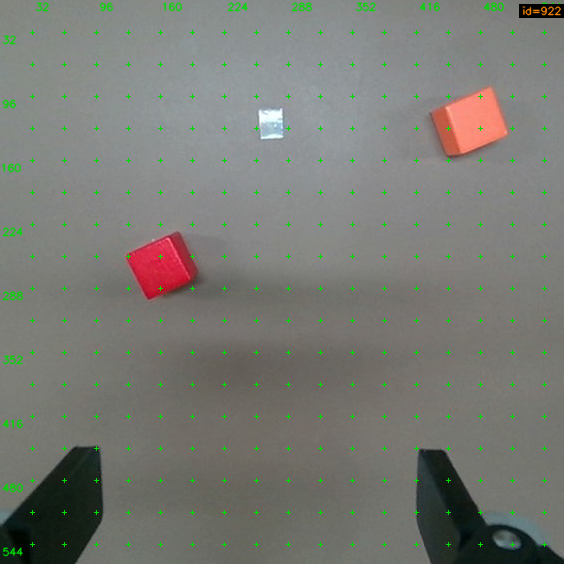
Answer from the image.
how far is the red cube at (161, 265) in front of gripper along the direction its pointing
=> Still 35.1 centimeters.
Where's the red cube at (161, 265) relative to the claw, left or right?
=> Should be left.
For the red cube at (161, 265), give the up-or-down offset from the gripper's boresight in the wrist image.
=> 2.5 centimeters up in the tool frame.
